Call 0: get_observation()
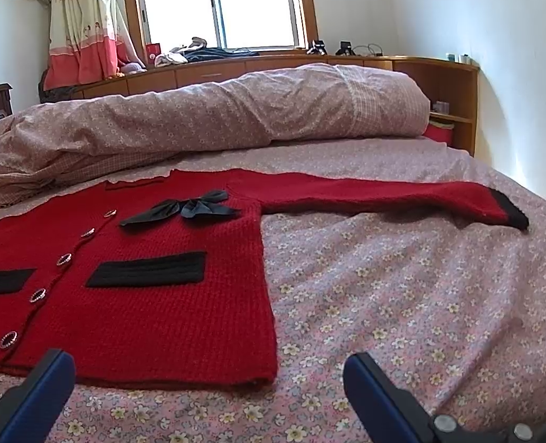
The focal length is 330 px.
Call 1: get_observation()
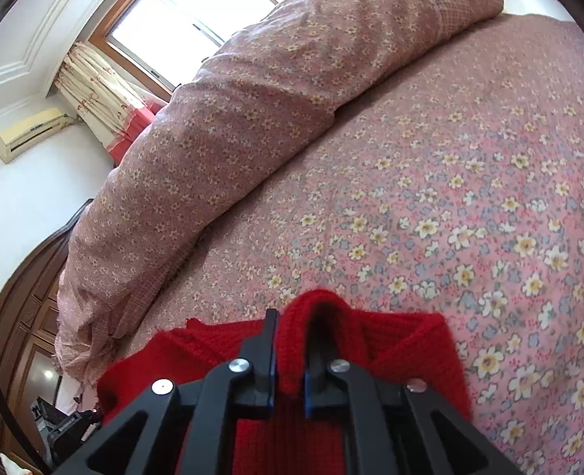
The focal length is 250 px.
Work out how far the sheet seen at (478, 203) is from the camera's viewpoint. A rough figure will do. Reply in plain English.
The sheet seen at (478, 203) sits 87 millimeters from the camera.
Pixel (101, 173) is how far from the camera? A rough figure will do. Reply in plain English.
From where the picture was taken, pixel (101, 173) is about 1641 millimeters away.
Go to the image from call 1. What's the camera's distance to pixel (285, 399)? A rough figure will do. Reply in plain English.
Looking through the camera, pixel (285, 399) is about 72 millimeters away.
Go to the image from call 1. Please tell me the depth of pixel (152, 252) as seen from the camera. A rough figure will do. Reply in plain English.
Seen from the camera, pixel (152, 252) lies at a depth of 251 millimeters.
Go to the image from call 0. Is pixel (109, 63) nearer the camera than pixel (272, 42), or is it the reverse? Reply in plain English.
Of pixel (109, 63) and pixel (272, 42), the one in front from the camera's view is pixel (109, 63).
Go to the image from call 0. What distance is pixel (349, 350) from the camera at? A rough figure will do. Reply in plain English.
In camera coordinates, pixel (349, 350) has a depth of 200 millimeters.
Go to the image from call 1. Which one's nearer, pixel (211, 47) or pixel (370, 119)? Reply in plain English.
Of the two, pixel (211, 47) and pixel (370, 119), the one nearest the camera is pixel (370, 119).
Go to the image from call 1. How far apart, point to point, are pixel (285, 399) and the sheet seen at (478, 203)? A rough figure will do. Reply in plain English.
As the crow flies, pixel (285, 399) to the sheet seen at (478, 203) is 114 millimeters.
